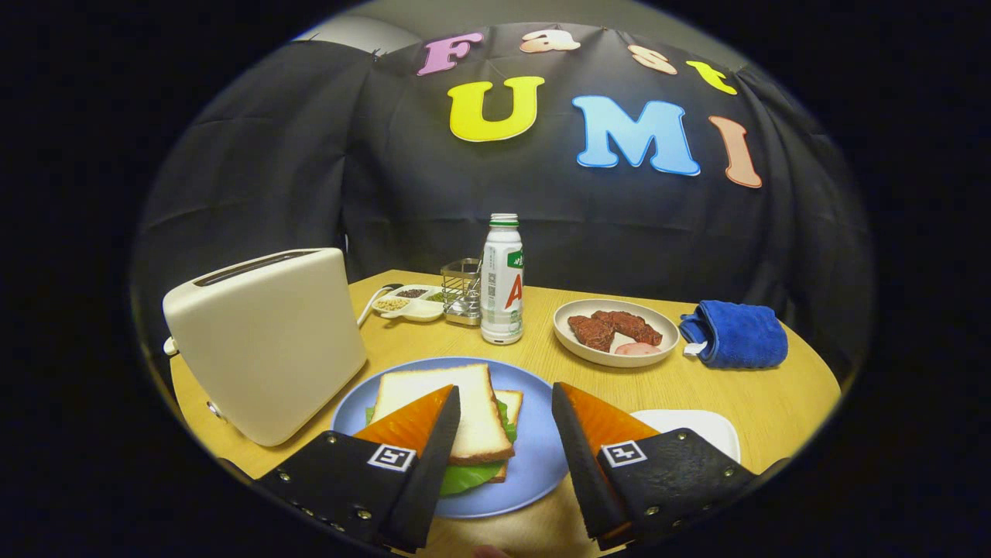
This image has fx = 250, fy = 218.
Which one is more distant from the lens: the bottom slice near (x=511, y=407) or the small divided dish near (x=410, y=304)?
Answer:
The small divided dish
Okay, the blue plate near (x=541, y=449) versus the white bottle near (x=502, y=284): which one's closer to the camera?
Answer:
The blue plate
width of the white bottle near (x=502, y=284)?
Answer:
5.8 cm
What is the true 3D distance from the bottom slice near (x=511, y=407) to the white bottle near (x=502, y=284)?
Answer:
18.5 cm
